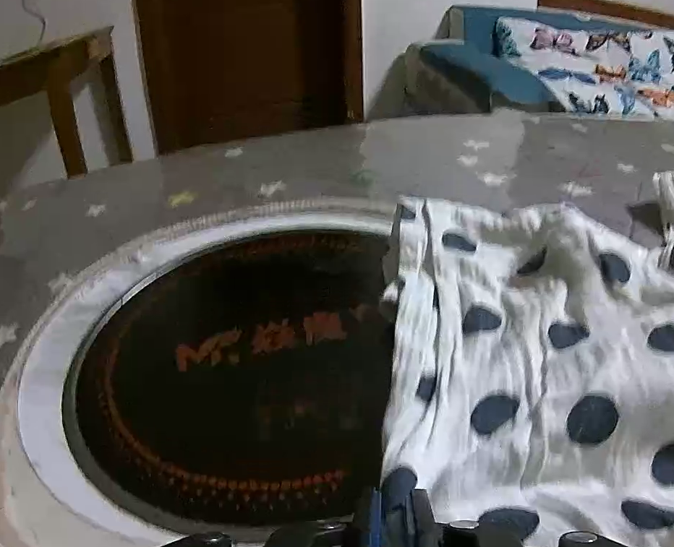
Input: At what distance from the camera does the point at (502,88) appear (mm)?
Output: 1364 mm
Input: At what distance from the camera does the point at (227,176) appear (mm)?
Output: 492 mm
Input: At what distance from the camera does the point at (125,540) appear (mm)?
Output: 186 mm
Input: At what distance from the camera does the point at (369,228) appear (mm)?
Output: 385 mm
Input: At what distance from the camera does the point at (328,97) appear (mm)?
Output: 2357 mm
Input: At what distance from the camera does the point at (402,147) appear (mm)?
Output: 528 mm
